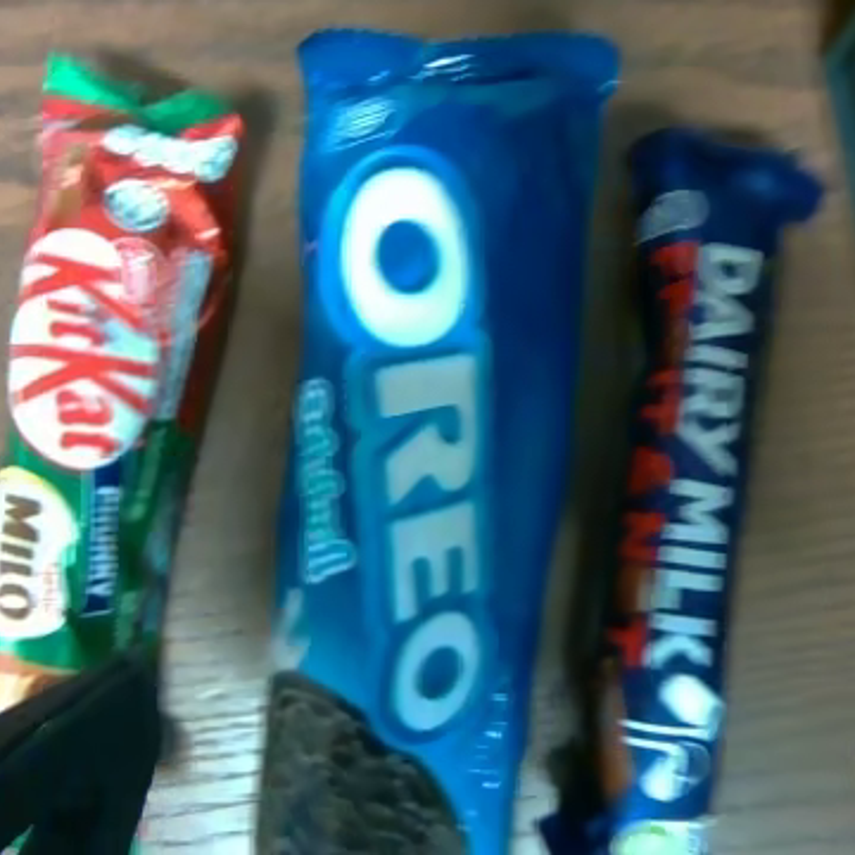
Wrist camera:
1. Should someone who says the KitKat bar @ (x=93, y=404) appears left of the gripper in the wrist camera view be corrected?
no
2. If you're looking at the KitKat bar @ (x=93, y=404) in the image and want to look at the Dairy Milk bar @ (x=704, y=476) next, which way do you shift your gaze, right or left?
right
3. Suppose a hand passes sideways just in front of the lens, blocking the Dairy Milk bar @ (x=704, y=476) later than the Oreo packet @ (x=428, y=476). From which side, right or left, did it enter?
left
